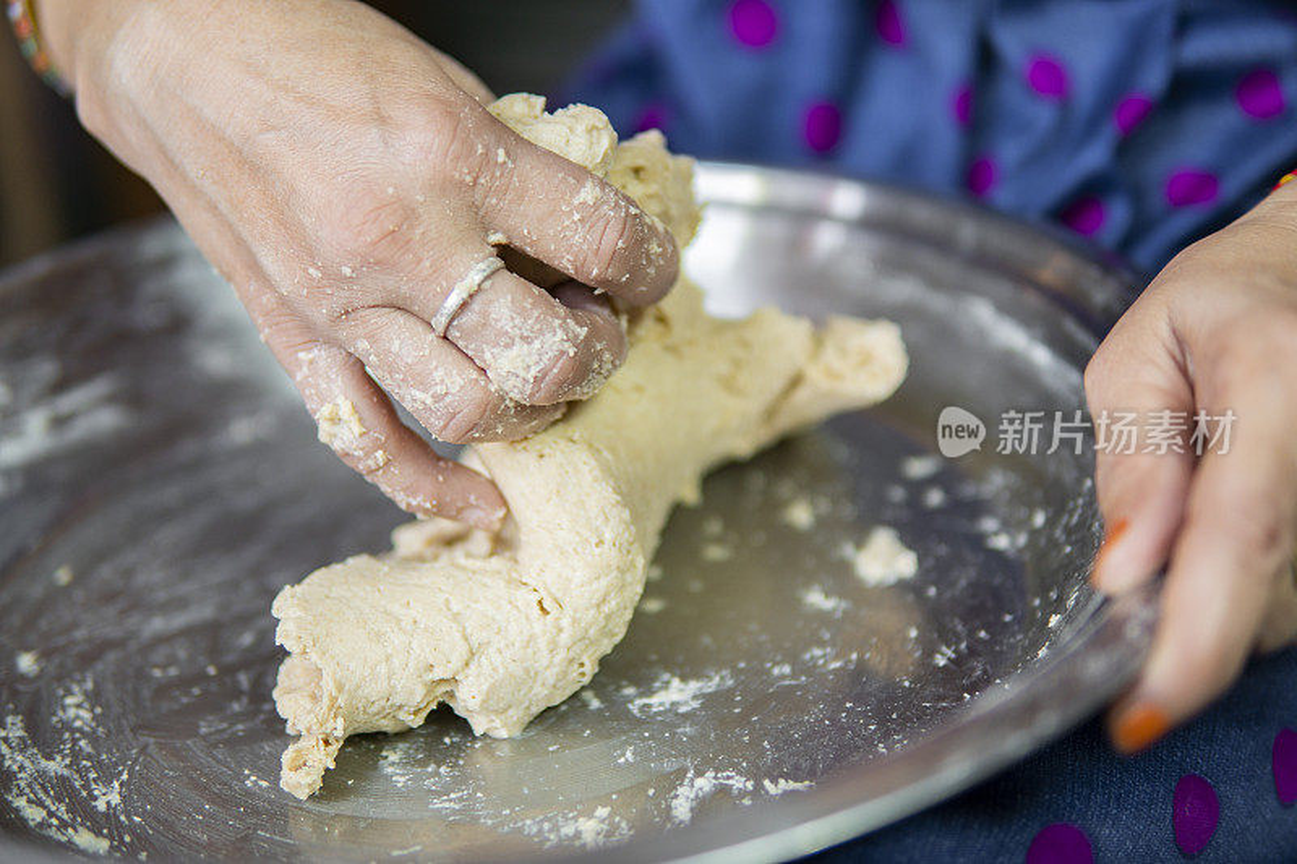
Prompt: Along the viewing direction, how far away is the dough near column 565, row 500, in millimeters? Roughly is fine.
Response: about 489 mm

